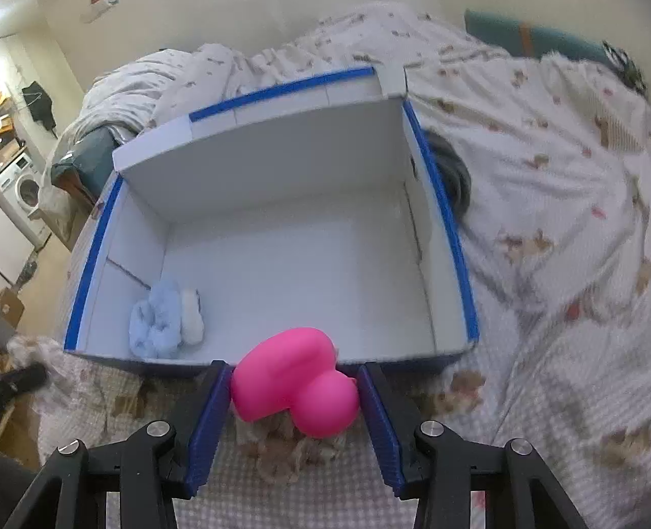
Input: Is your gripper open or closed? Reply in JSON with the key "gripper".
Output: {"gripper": "open"}
Input: How much more remote from the camera is the patterned checked quilt located at 553,244 than the pink soft toy located at 294,381? Reply in plain English.
Output: Estimated 7.6 inches.
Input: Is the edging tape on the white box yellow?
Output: No, the tape along the box's edges is blue.
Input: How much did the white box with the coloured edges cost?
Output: I can't tell what the box cost from the photo.
Input: What is the depth value of the light blue fluffy scrunchie located at 159,317? Reply in plain English.
Output: Roughly 11.2 inches from the viewpoint.
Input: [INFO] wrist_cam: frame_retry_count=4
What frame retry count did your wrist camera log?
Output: The logged frame retry count is 4.
